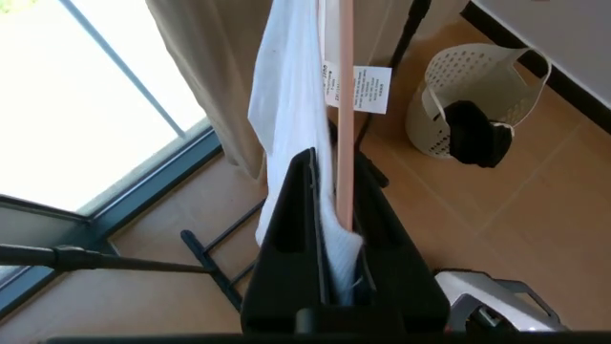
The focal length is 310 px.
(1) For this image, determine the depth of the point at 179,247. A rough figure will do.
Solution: 121 cm from the camera.
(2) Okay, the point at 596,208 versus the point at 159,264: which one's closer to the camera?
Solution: The point at 159,264, by the look of it.
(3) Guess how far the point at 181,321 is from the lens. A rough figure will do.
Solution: 112 cm or so.
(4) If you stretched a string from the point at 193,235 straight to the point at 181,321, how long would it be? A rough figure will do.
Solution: My estimate is 31 cm.
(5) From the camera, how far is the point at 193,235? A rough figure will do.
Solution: The camera is 122 cm from the point at 193,235.
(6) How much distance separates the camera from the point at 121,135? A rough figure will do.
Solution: 107 cm from the camera.
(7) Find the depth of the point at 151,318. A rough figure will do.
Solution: It's about 112 cm away.
